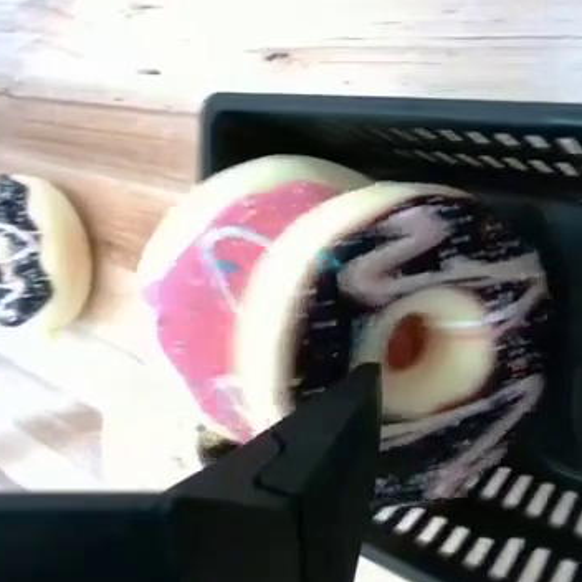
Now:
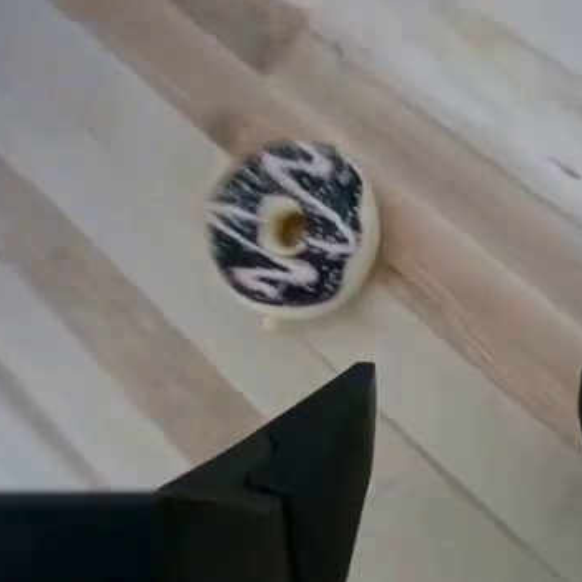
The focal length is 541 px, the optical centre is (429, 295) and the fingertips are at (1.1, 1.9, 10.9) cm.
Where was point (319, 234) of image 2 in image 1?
[14, 248]
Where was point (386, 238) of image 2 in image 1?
[93, 221]
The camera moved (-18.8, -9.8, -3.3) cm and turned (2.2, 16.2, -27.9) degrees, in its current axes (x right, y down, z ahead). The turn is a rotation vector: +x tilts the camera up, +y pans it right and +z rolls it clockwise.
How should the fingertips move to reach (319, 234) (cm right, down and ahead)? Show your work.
Same point in image 1: (14, 248)
Lens distortion: small
With the camera's turn undone = (14, 248) rotated by (-2.2, -16.2, 27.9) degrees = (-193, -32)
Disparity in x = -193 - 319 = -512 px
Pixels from centre = -193 - 429 = -622 px
Depth = (focal length * move right - pixels from centre * move ahead) / disparity = (541 * (-18.8) - (-622) * (-3.3)) / (-512) = (-10170.8 - 2052.6) / (-512) = -12223.4 / (-512) = 23.9 cm
Right of the camera = (x - centre x) * depth / focal length = (319 - 429) * 23.9 / 541 = -4.9 cm
Down from the camera = (y - centre y) * depth / focal length = (234 - 295) * 23.9 / 541 = -2.7 cm
Offset = (right, down, depth) - fingertips = (-4.9, -2.7, 23.9) - (1.1, 1.9, 10.9) = (-6.0, -4.6, 13.0) cm
Between the fingers? no
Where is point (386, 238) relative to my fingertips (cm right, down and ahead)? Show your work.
Same point in image 1: (93, 221)
Lens distortion: small
With the camera's turn undone = (93, 221) rotated by (-2.2, -16.2, 27.9) degrees = (-63, 2)
Disparity in x = -63 - 386 = -449 px
Pixels from centre = -63 - 429 = -492 px
Depth = (focal length * move right - pixels from centre * move ahead) / disparity = (541 * (-18.8) - (-492) * (-3.3)) / (-449) = (-10170.8 - 1623.6) / (-449) = -11794.4 / (-449) = 26.3 cm
Right of the camera = (x - centre x) * depth / focal length = (386 - 429) * 26.3 / 541 = -2.1 cm
Down from the camera = (y - centre y) * depth / focal length = (238 - 295) * 26.3 / 541 = -2.8 cm
Offset = (right, down, depth) - fingertips = (-2.1, -2.8, 26.3) - (1.1, 1.9, 10.9) = (-3.2, -4.7, 15.4) cm
Between the fingers? no
